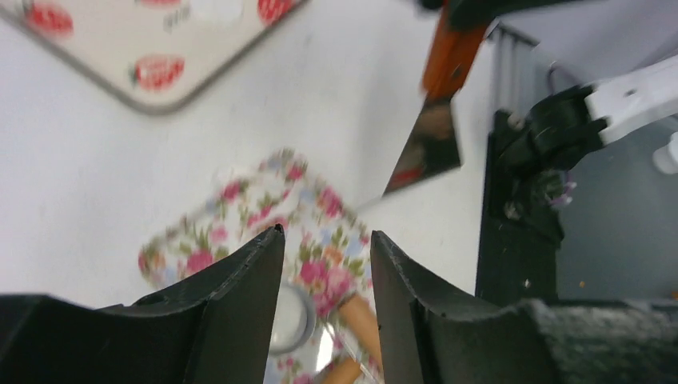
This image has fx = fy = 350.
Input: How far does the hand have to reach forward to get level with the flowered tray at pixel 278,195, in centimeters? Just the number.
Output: 18.1
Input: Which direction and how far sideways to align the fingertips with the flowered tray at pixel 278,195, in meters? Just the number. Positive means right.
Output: -0.067
